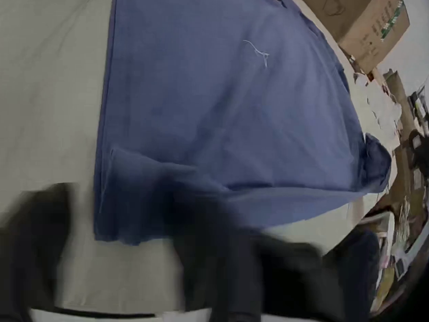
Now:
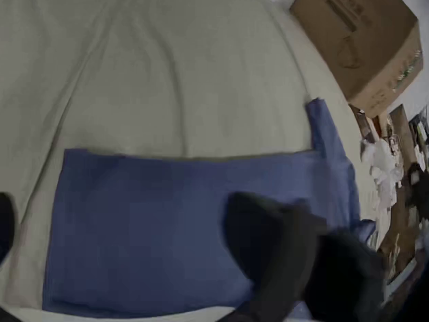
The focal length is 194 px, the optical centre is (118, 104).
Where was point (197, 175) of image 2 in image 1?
[208, 10]
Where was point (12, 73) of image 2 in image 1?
out of view
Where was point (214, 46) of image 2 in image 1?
out of view
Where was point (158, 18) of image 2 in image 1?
out of view
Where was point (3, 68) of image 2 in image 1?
out of view
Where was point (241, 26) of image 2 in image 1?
out of view
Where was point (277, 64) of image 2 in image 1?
out of view
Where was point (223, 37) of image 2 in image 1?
out of view
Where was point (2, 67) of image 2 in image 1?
out of view
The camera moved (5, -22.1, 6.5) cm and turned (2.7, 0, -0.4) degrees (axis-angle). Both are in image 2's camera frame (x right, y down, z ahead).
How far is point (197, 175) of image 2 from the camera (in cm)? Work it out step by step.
Same point in image 1: (208, 10)
Lens distortion: too large to triangulate
Depth ≈ 20.9 cm
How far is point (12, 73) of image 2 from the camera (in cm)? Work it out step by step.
Same point in image 1: out of view, so can't triangulate
Depth ≈ 26.5 cm
